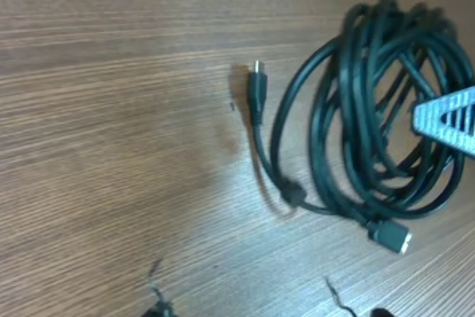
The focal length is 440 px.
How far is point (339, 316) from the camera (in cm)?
40.9
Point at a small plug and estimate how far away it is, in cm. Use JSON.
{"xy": [256, 86], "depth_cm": 35.2}
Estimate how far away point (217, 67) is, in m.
0.34
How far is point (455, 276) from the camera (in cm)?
54.4
